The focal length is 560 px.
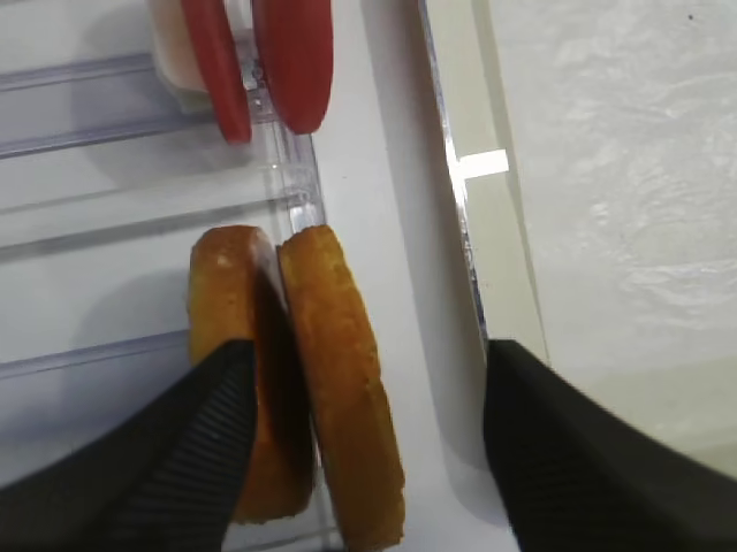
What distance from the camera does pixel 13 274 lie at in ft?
0.79

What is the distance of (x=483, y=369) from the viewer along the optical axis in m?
0.25

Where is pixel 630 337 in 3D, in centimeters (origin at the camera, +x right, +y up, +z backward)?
(11.7, -4.0, -25.5)

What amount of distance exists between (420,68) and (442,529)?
0.675ft

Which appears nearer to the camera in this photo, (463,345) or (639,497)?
(639,497)

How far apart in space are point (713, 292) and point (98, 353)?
0.27 metres

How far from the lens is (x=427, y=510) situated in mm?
248

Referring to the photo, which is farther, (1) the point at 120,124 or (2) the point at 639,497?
(1) the point at 120,124

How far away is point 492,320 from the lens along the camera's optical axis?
0.25m

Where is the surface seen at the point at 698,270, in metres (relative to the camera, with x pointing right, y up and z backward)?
(0.149, -0.010, -0.259)

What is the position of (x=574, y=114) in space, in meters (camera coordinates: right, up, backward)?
(0.093, 0.062, -0.258)

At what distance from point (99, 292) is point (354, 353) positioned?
0.513 ft

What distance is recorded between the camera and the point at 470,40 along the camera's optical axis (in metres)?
0.26

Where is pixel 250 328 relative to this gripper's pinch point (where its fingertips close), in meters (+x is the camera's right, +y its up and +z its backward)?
(-0.033, 0.007, -0.030)

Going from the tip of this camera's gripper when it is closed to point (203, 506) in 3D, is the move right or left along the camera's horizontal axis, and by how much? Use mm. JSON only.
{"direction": "left", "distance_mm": 27}

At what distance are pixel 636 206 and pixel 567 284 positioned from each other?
48 mm

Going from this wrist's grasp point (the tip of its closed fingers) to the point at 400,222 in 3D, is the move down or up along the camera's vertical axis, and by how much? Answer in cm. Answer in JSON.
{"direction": "up", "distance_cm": 4.0}

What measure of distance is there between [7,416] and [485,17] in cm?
27.0

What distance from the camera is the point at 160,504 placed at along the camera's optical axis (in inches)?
2.77

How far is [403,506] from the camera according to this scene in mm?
143

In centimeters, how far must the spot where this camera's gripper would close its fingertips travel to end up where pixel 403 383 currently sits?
13.4

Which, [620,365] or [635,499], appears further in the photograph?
[620,365]

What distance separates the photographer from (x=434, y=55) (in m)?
0.25

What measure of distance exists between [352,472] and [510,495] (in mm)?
42

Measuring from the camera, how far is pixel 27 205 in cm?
24.4
